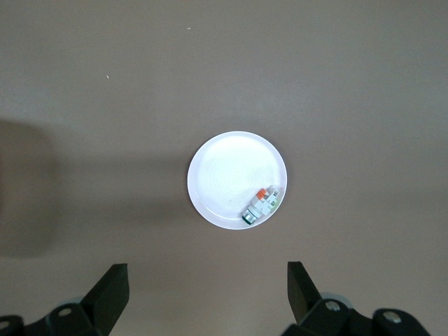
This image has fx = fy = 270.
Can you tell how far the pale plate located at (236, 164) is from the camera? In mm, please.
509
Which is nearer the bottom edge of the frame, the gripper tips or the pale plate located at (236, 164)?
the gripper tips
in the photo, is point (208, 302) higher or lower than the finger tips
lower
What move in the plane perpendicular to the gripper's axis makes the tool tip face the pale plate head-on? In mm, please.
35 right, 29 up
